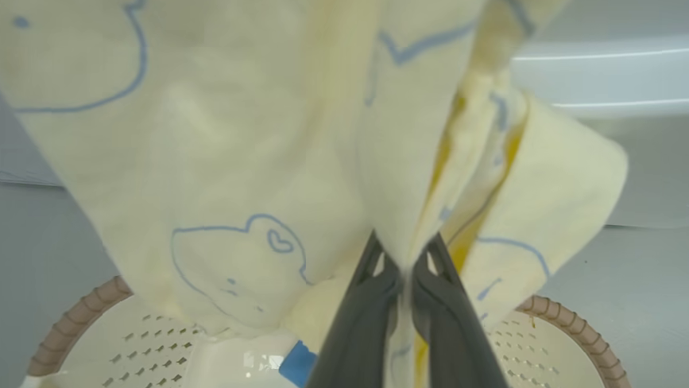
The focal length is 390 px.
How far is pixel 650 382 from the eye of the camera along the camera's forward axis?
0.344m

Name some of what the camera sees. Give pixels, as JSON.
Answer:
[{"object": "pale yellow bear-print garment", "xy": [233, 133]}]

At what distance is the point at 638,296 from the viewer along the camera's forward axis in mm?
363

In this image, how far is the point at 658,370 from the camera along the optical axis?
0.347 metres

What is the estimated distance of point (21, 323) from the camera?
1.145 feet

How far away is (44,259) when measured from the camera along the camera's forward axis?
0.361 m

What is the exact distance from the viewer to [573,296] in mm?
360

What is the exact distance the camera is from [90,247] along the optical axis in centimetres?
36.2

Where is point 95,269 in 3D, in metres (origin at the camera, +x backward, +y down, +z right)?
(-0.359, 0.062, -0.206)

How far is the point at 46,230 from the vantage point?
36.6 centimetres

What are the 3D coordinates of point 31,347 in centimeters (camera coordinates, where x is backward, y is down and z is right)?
(-34.4, 12.1, -24.7)
